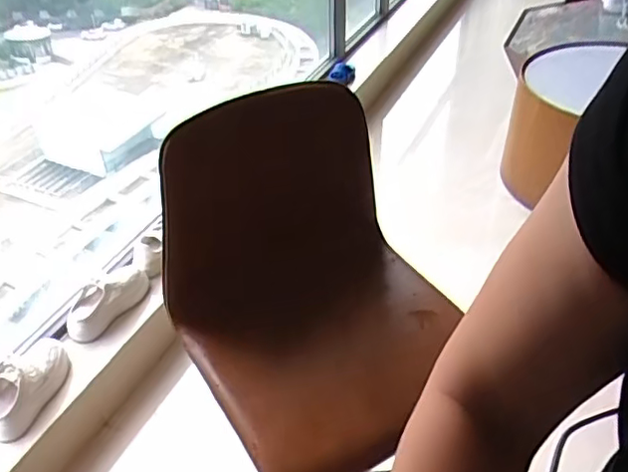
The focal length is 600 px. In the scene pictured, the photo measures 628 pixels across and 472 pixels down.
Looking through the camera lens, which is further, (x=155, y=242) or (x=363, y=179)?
(x=155, y=242)

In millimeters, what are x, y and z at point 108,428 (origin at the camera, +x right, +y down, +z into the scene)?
(-547, 514, 1569)

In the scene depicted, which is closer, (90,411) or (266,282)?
(266,282)

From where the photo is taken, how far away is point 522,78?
2.227 meters

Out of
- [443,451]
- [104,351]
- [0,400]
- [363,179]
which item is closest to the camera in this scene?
[443,451]

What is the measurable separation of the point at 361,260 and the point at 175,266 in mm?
307

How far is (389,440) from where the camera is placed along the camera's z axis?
2.489ft

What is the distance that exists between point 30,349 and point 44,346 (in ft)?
0.140

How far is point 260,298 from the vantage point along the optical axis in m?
0.980

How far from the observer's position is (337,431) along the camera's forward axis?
2.470ft

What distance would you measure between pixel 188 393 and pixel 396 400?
124.4 centimetres

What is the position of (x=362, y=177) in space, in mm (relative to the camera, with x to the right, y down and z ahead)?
(76, -91, 948)

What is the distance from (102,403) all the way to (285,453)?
95.7cm

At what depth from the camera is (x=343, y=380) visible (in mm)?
791

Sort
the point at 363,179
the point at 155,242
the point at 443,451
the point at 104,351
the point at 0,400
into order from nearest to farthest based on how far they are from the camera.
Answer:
the point at 443,451
the point at 363,179
the point at 0,400
the point at 104,351
the point at 155,242

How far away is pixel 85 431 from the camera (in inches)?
59.58

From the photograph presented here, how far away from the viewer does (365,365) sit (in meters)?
0.805

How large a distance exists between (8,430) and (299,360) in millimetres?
921

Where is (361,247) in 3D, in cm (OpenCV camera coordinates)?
(7.9, 1.9, 99.7)

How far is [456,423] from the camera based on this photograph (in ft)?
1.197

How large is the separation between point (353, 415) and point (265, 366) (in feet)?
0.450

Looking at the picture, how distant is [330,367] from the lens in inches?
31.81

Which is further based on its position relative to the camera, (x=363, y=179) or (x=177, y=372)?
(x=177, y=372)
